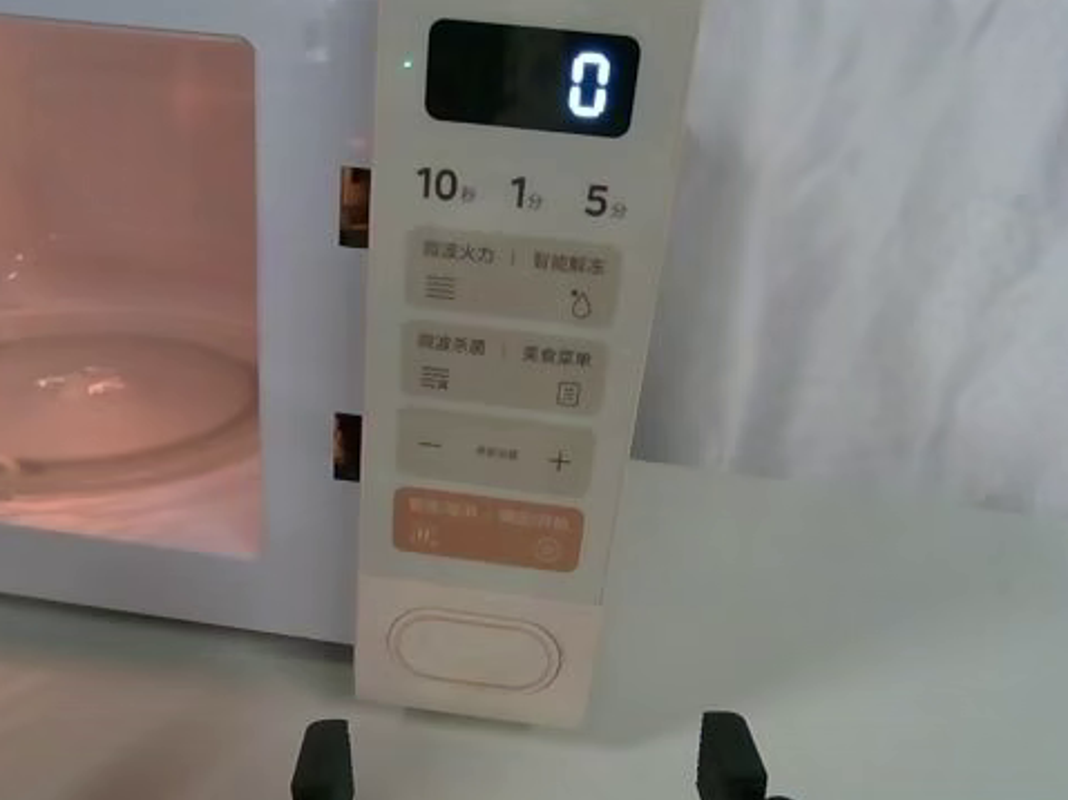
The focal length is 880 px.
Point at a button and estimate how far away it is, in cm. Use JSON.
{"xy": [537, 372], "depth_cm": 25.1}
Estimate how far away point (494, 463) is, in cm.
26.4
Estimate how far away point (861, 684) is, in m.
0.362
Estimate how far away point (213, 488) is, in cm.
37.0
